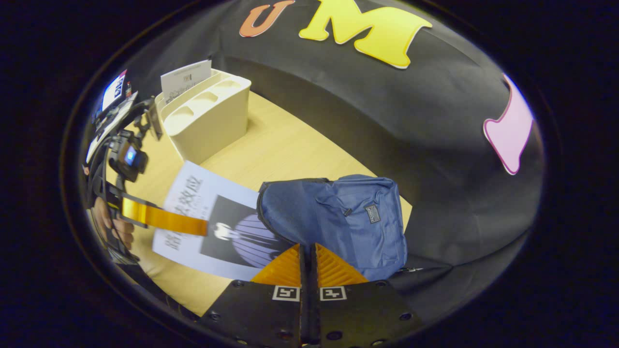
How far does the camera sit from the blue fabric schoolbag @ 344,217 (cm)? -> 30.9 centimeters
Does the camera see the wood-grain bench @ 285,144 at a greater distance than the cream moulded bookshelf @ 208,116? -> yes
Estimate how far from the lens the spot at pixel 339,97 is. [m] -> 0.333 meters
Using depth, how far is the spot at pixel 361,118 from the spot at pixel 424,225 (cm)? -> 41.7 centimeters
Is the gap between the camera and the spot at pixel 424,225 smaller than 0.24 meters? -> no
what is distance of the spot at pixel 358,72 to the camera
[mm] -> 256 millimeters
